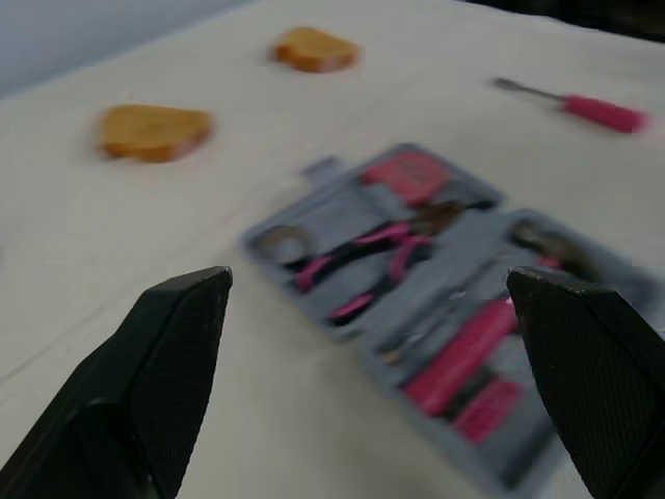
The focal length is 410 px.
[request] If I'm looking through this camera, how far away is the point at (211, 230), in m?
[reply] 0.346 meters
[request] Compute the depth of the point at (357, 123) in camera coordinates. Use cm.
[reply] 45.8 centimeters
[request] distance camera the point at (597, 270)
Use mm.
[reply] 297 millimeters
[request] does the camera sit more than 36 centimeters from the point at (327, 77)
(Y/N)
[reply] Y
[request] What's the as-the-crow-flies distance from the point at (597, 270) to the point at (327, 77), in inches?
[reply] 15.4 inches
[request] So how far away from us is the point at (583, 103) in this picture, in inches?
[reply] 17.7 inches
